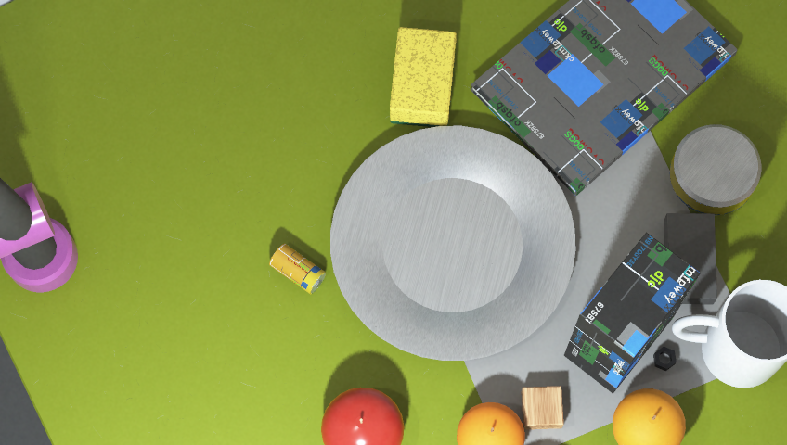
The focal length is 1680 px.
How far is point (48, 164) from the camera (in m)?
1.674
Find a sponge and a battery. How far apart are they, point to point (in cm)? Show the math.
Sponge: pixel (422, 77), depth ≈ 165.4 cm
Battery: pixel (297, 268), depth ≈ 161.2 cm
Difference across the image ≈ 22.3 cm
Depth difference = 165.4 - 161.2 = 4.2 cm
Total distance = √(difference across the image² + depth difference²) = √(22.3² + 4.2²) = 22.7 cm
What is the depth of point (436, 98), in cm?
164.8
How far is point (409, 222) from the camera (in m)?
1.646
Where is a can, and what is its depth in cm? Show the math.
Position in the image: (715, 170)
Opposite edges: (695, 209), (735, 129)
Apparent span = √((735 - 695)² + (209 - 129)²) = 89 px
Actual span ≈ 8.9 cm
Depth = focal length × actual span / apparent span = 1680 × 8.9 / 89 = 168.0 cm
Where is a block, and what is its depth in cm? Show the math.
Position in the image: (542, 407)
Opposite edges: (541, 387), (543, 429)
Apparent span = √((543 - 541)² + (429 - 387)²) = 42 px
Actual span ≈ 3.9 cm
Depth = focal length × actual span / apparent span = 1680 × 3.9 / 42 = 156.0 cm
